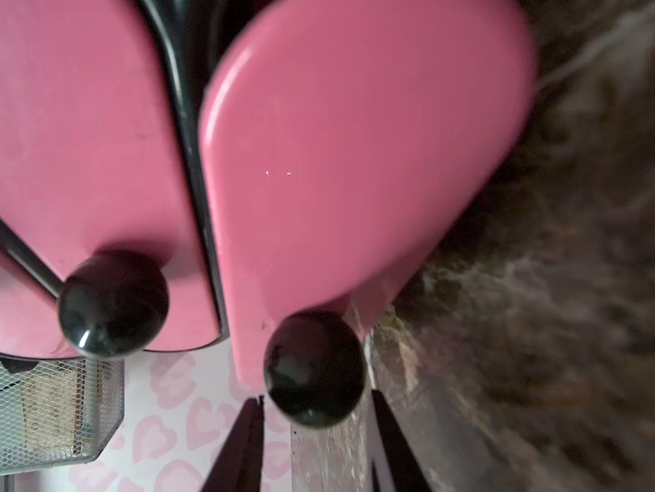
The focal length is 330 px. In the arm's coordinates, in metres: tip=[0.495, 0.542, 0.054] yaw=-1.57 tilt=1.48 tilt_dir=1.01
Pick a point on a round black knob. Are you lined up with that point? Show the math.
Round black knob: pixel (314, 363)
Going straight down, the gripper lands at: (431, 414)
Gap right in the picture: about 0.010 m (measured in the arm's xy plane; from this camera angle, the point appears left of the landing spot)
Gap up in the picture: about 0.017 m
Picture right, in the arm's axes = (cos(yaw), sin(yaw)) = (cos(-1.57), sin(-1.57)) = (0.001, -1.000)
Picture up, in the arm's axes = (-sin(yaw), cos(yaw)) = (1.000, 0.001)
Move = gap right * picture right + gap up * picture up = 0.010 * (0.001, -1.000) + 0.017 * (1.000, 0.001) = (0.017, -0.010) m
Target = tip + move = (0.495, 0.542) + (0.017, -0.010) = (0.512, 0.532) m
Distance to move = sqrt(0.017^2 + (-0.010)^2) = 0.01972 m
Lined up (within 0.02 m)? 0.01972 < 0.02, so yes
